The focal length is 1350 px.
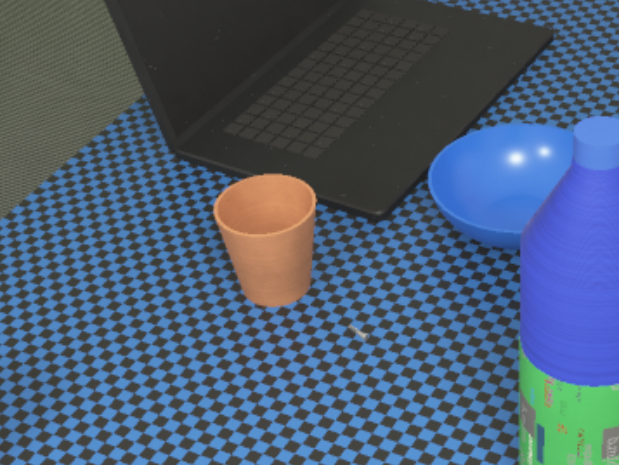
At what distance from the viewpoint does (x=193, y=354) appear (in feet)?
3.62

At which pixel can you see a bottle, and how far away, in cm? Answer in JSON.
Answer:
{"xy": [590, 346], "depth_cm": 79.7}

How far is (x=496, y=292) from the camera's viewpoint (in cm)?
112.8

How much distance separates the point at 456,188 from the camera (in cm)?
121.5

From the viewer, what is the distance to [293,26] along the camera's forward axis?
4.759 ft

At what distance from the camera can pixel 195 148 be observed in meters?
1.32

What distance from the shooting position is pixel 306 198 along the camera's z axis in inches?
44.54

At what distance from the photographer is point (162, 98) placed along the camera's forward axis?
130.5 cm
